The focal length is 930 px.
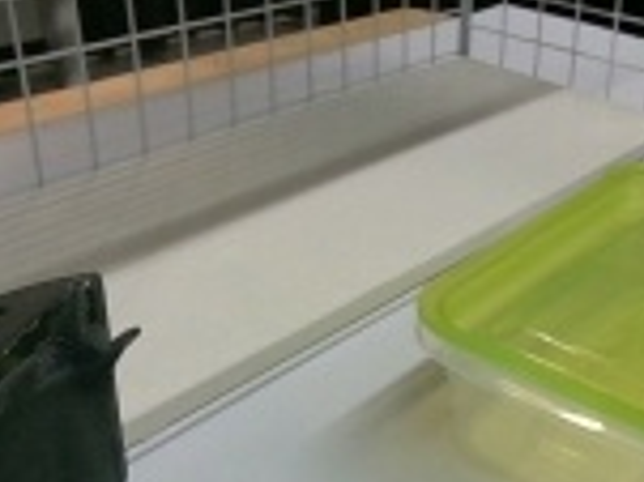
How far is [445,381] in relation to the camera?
307 mm

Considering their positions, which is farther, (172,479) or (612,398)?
(172,479)

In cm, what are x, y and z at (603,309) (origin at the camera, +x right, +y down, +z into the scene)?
(10.6, 2.6, 33.5)

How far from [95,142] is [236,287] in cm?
16.6

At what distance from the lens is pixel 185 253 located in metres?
0.360

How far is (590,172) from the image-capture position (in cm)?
42.5

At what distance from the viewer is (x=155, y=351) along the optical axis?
0.992 ft

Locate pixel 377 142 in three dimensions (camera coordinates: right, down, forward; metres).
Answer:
(0.028, -0.048, 0.456)

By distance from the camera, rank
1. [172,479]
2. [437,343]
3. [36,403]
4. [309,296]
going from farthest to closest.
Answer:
[309,296] → [172,479] → [437,343] → [36,403]

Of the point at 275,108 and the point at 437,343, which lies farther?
the point at 275,108

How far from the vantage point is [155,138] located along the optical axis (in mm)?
475

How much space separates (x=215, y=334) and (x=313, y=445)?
53 mm

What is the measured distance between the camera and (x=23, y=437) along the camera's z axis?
0.259ft

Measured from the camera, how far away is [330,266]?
13.79 inches

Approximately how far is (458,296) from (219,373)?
7.9cm

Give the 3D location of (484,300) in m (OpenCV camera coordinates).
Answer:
(0.050, 0.019, 0.281)

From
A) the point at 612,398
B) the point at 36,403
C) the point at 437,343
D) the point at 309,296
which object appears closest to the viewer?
the point at 36,403

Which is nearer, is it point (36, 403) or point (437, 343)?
point (36, 403)

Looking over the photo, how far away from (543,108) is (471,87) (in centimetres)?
5.0

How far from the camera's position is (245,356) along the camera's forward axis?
0.300m

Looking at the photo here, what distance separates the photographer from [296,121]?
47.9 cm

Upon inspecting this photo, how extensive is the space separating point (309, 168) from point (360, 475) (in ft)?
0.625

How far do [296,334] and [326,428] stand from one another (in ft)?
0.123
